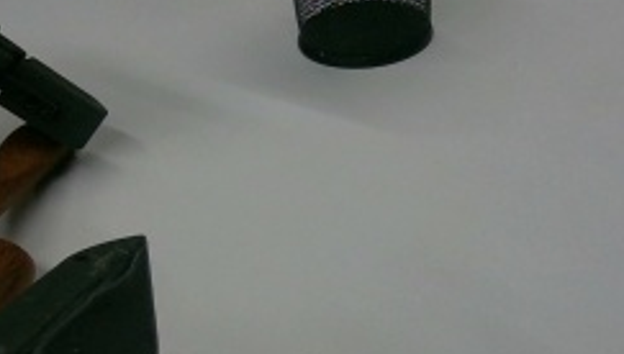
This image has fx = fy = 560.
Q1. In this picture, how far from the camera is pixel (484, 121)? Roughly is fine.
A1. 26 centimetres

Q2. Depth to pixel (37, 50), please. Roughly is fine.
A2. 40 centimetres

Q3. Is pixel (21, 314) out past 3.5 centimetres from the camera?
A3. yes

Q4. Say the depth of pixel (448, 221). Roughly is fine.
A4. 21 centimetres

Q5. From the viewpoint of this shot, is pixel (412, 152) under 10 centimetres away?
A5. no

